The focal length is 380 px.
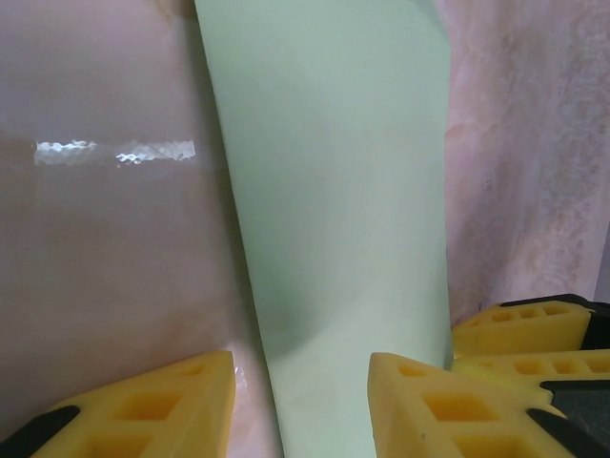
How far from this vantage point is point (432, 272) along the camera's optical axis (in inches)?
6.46

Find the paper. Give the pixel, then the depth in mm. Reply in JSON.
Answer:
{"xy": [329, 190], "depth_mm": 109}

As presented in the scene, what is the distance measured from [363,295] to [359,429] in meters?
0.06

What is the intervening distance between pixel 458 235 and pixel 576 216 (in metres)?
0.25

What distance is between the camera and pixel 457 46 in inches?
5.71

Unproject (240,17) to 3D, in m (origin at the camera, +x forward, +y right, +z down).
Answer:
(0.080, -0.013, -0.046)

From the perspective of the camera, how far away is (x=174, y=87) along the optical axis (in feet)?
0.24

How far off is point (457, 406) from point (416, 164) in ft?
0.30

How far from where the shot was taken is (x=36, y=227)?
62mm

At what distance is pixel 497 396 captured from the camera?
6.8 centimetres

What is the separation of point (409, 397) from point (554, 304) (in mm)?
139

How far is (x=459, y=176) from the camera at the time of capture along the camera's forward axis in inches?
6.54

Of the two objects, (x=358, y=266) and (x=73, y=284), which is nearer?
(x=73, y=284)

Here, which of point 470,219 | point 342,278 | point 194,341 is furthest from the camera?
point 470,219

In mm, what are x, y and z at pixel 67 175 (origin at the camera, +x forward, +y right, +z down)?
(64, -40, -10)

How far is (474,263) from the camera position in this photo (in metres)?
0.20

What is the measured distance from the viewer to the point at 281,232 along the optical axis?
9.9 centimetres

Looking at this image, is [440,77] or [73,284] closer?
[73,284]
